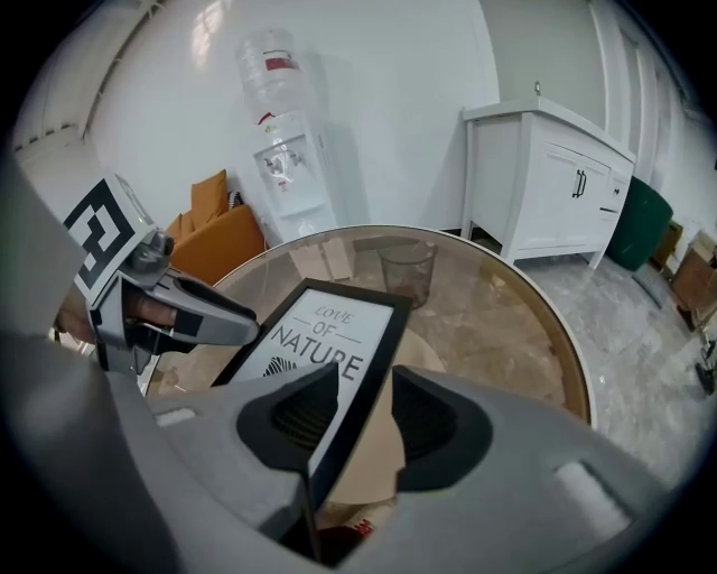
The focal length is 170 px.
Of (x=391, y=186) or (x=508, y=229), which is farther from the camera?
(x=391, y=186)

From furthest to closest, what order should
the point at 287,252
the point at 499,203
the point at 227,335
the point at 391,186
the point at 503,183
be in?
the point at 391,186, the point at 499,203, the point at 503,183, the point at 287,252, the point at 227,335

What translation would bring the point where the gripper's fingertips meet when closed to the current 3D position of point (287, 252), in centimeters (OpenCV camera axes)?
(-18.3, -12.3, 29.6)

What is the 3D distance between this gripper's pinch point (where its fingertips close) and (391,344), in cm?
4.7

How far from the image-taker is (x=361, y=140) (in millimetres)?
760

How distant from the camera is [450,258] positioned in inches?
11.19

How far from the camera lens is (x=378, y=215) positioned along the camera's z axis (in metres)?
1.047

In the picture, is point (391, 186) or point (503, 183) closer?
point (503, 183)

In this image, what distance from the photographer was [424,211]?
1003mm

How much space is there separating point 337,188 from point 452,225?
78.1cm

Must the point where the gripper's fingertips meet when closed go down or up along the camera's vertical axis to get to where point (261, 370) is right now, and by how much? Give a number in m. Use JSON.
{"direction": "down", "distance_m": 0.026}

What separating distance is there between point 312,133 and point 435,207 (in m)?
0.811

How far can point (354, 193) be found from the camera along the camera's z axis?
96.0 centimetres

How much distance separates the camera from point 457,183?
862mm

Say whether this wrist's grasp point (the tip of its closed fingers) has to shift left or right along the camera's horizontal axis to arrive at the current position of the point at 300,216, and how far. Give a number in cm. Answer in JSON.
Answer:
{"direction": "left", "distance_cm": 28.0}

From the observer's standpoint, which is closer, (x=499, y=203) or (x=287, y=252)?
(x=287, y=252)

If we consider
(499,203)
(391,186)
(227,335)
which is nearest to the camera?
(227,335)

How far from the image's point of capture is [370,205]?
1006 millimetres

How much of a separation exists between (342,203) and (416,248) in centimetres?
73.5

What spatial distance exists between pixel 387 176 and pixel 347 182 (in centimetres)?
23.2

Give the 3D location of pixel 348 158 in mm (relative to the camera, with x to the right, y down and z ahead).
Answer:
(-78, -683, 827)

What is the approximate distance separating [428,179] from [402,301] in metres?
0.994

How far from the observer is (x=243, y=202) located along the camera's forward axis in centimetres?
99.1

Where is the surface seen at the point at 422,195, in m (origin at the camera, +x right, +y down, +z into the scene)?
(0.367, -0.519, 0.939)

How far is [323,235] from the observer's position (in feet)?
1.337

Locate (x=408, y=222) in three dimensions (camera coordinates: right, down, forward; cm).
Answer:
(30.0, -38.2, 106.3)

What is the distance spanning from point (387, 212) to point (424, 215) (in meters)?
0.243
